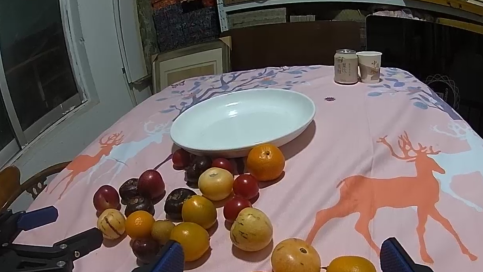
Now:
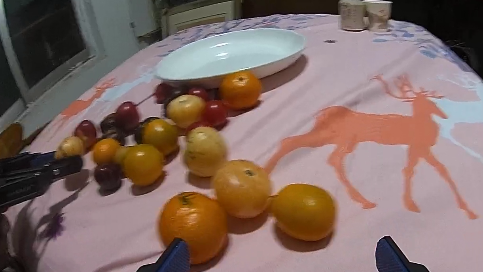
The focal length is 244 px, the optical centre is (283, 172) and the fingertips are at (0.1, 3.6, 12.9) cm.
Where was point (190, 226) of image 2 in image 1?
out of view
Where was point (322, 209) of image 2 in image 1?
out of view
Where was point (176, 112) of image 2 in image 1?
[208, 186]
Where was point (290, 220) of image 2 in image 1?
out of view
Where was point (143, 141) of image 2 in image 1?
[182, 217]
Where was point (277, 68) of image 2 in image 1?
[293, 136]
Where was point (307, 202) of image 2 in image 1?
[354, 270]
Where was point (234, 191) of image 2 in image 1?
[296, 269]
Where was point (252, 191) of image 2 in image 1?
[311, 267]
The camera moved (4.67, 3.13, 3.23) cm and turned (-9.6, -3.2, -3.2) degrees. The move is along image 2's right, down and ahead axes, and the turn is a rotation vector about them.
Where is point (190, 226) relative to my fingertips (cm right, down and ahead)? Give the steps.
Same point in image 1: out of view, so can't triangulate
Depth ≈ 12.5 cm
Right of the camera ≈ -5.1 cm
Down from the camera ≈ 3.0 cm
Offset = (right, down, depth) − fingertips = (-5.1, 3.0, 12.5) − (0.1, 3.6, 12.9) = (-5.2, -0.6, -0.4) cm
Would closing now pinch that exact spot? no
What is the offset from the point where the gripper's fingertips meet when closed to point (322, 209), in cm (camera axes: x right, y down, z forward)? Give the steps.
Same point in image 1: out of view, so can't triangulate
Depth ≈ 13.5 cm
Right of the camera = (x − centre x) × depth ÷ focal length = (322 − 283) × 13.5 ÷ 244 = 2.2 cm
Down from the camera = (y − centre y) × depth ÷ focal length = (209 − 172) × 13.5 ÷ 244 = 2.0 cm
Offset = (right, down, depth) − fingertips = (2.2, 2.0, 13.5) − (0.1, 3.6, 12.9) = (2.1, -1.6, 0.6) cm
Would closing now pinch that exact spot? maybe
